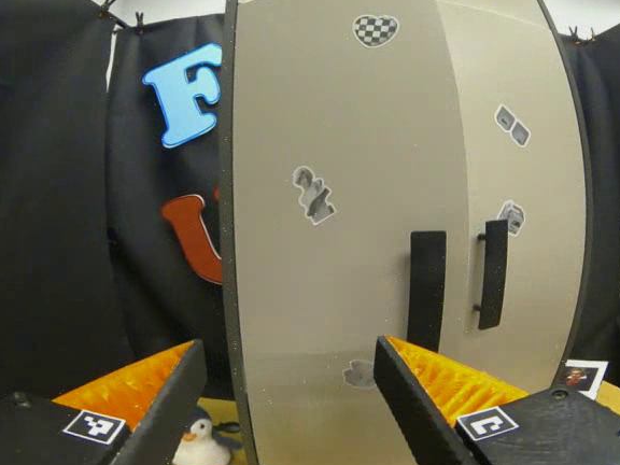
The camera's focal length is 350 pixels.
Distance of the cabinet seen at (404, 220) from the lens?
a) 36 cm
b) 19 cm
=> a)
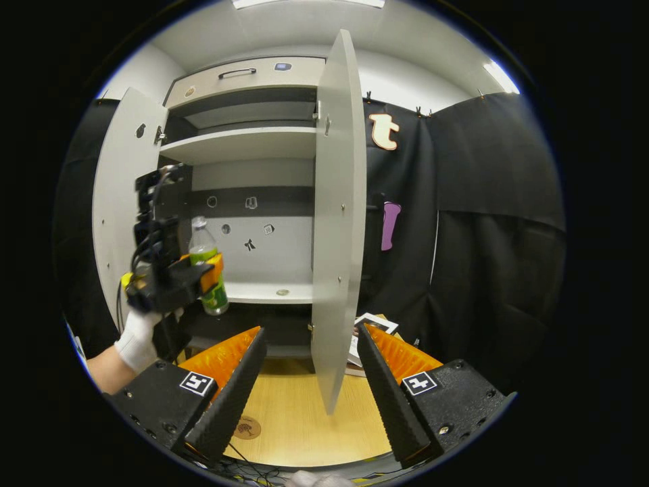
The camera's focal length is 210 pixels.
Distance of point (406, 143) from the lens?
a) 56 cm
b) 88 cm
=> b)
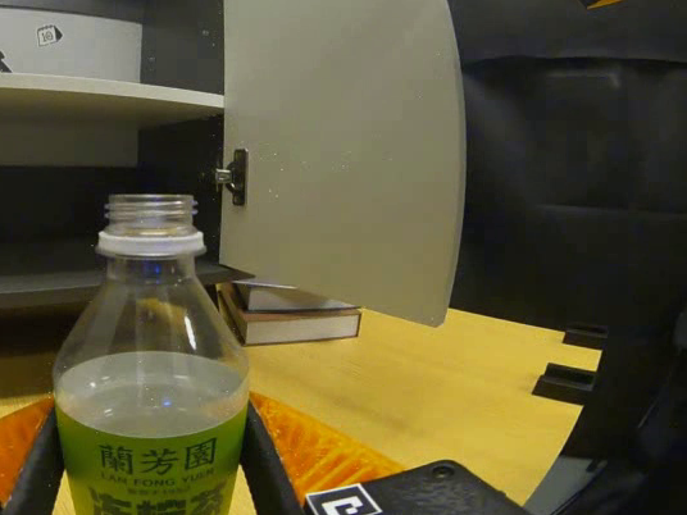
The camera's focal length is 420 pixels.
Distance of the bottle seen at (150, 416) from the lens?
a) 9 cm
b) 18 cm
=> a)
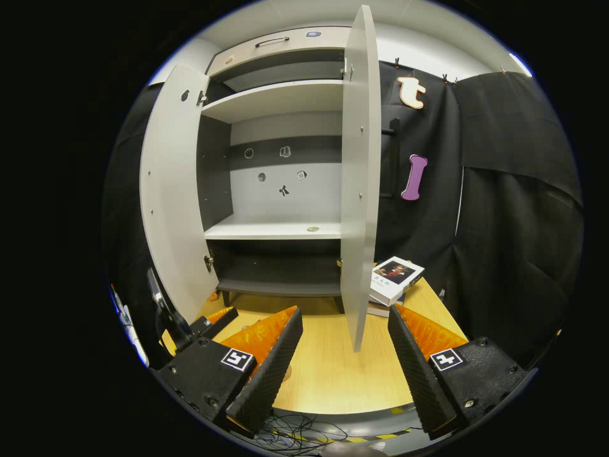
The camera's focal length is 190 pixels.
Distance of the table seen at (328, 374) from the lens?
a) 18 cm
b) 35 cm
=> b)
